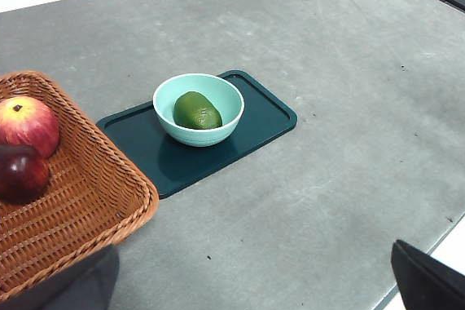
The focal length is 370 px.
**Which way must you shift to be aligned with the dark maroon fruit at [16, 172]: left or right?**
I'm going with left.

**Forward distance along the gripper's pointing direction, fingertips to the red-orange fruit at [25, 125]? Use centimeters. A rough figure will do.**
30 centimeters from the fingertips.

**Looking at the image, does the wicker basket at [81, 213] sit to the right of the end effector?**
no

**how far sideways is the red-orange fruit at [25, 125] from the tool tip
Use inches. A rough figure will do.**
10 inches to the left, roughly.

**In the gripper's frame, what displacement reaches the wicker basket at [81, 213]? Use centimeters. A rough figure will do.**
In the end effector's own frame, reaching the wicker basket at [81, 213] takes a move of 20 centimeters to the left, 13 centimeters down and 27 centimeters forward.

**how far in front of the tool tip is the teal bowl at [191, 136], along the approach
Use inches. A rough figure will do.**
14 inches in the pointing direction.

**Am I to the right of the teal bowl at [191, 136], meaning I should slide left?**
yes

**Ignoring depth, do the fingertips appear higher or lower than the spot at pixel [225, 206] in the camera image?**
In the camera image, the fingertips appear lower than the spot at pixel [225, 206].

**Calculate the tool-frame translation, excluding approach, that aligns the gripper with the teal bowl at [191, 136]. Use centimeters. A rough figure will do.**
The alignment correction needed for the teal bowl at [191, 136] in the gripper's frame is 9 centimeters to the left and 7 centimeters down.

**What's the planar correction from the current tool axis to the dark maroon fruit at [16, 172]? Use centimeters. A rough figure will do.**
Move 25 centimeters to the left and 7 centimeters down.

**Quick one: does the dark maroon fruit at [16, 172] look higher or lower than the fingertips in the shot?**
In the shot, the dark maroon fruit at [16, 172] appears higher than the fingertips.

